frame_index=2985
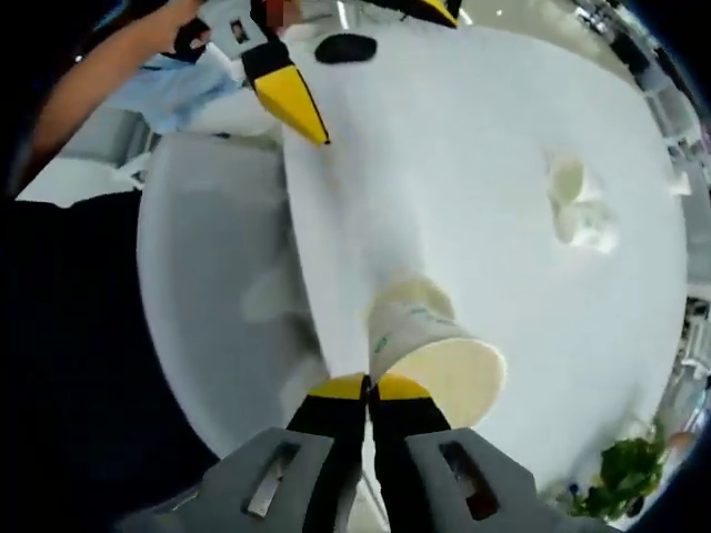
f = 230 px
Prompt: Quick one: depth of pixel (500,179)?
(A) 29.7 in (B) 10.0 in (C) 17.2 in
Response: B

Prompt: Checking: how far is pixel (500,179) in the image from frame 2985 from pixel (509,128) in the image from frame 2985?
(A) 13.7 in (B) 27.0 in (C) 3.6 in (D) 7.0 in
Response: C

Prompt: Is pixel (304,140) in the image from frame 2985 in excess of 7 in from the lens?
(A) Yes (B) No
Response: A

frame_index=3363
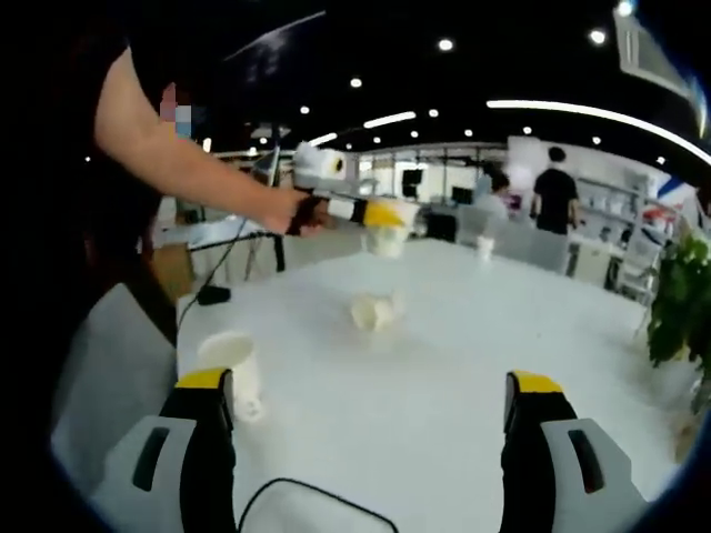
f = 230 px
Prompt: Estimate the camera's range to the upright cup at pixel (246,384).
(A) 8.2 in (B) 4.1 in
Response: A

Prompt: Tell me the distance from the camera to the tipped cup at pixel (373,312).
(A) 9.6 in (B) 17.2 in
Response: B

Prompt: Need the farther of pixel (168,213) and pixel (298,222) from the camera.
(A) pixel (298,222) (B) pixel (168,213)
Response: B

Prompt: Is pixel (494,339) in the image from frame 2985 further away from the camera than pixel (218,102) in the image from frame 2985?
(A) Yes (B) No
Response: B

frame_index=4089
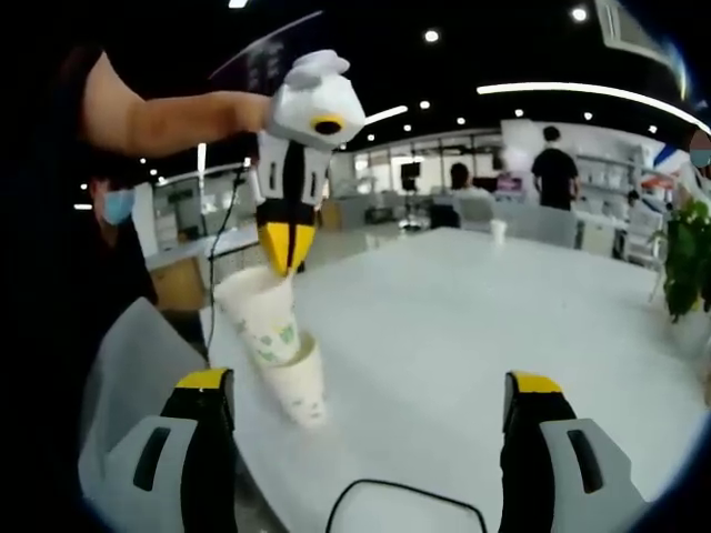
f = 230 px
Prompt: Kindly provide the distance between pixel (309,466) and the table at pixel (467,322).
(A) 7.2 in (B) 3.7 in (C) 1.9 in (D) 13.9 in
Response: D

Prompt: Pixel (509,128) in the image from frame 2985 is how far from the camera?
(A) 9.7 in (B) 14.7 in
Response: A

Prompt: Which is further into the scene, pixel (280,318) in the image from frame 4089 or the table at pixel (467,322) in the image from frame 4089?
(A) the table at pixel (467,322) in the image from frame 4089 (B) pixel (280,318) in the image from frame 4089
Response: A

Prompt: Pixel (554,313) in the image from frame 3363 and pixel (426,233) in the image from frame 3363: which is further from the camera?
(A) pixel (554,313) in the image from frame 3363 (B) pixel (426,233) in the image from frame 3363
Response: B

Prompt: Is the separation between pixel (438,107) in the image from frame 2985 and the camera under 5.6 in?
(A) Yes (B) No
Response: B

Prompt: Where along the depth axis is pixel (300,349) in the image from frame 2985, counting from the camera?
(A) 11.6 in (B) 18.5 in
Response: A

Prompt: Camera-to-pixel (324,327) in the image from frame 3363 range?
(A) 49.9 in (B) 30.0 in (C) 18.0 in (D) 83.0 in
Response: C

